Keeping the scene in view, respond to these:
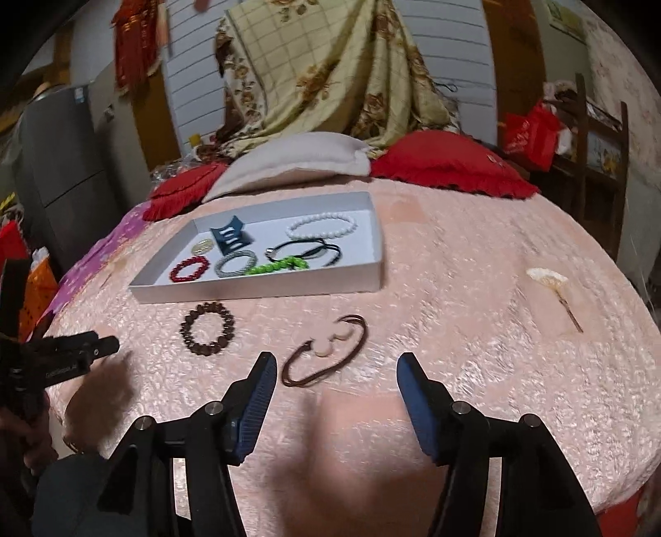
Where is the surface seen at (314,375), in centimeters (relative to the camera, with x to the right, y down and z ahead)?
(-1.3, 6.0, 18.0)

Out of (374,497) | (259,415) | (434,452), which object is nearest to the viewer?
(434,452)

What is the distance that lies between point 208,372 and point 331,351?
0.356 feet

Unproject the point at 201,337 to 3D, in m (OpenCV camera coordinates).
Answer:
(-0.131, 0.044, 0.228)

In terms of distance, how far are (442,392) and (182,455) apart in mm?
94

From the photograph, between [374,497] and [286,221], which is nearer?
[374,497]

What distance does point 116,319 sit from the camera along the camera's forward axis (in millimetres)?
273

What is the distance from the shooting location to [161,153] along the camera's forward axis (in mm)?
1163

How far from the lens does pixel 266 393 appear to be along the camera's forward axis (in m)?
0.103

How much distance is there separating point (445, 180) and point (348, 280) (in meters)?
0.368

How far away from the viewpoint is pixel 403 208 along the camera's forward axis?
0.376 metres

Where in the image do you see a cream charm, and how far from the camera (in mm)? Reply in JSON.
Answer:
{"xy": [326, 351], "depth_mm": 194}

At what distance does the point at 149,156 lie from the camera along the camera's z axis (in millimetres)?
1173

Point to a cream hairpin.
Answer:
(555,286)

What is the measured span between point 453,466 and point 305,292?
0.215 metres

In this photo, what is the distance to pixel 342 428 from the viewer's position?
0.147 metres

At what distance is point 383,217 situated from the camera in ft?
1.171

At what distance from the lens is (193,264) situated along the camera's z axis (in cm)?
34.4

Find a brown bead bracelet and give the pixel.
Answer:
(207, 327)

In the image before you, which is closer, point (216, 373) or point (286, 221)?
point (216, 373)
